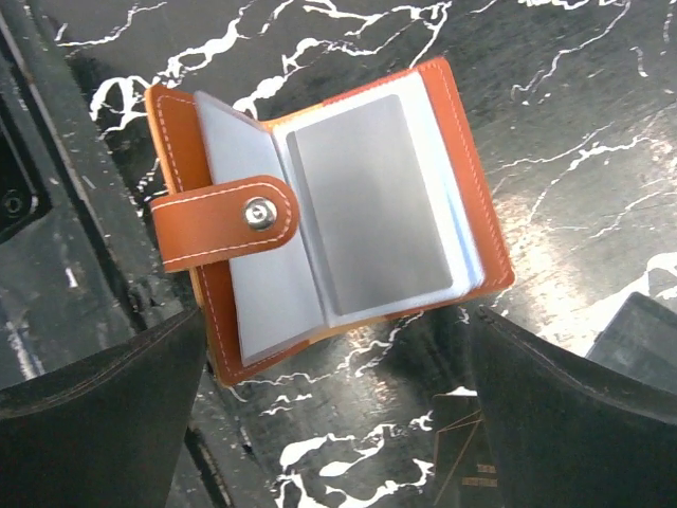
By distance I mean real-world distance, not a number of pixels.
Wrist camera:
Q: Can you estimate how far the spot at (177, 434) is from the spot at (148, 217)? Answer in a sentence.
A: The 3D distance between the spot at (148, 217) and the spot at (177, 434) comes to 14.1 cm.
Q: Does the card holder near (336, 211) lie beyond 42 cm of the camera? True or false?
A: false
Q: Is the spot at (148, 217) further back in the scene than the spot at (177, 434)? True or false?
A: true
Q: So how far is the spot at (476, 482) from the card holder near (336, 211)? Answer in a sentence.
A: Measured point to point, the spot at (476, 482) and the card holder near (336, 211) are 13.6 cm apart.
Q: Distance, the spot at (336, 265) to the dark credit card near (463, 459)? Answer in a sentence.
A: The vector from the spot at (336, 265) to the dark credit card near (463, 459) has a length of 10.4 cm.
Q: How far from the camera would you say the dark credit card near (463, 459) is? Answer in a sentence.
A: From the viewpoint of this photo, the dark credit card near (463, 459) is 20.3 cm away.
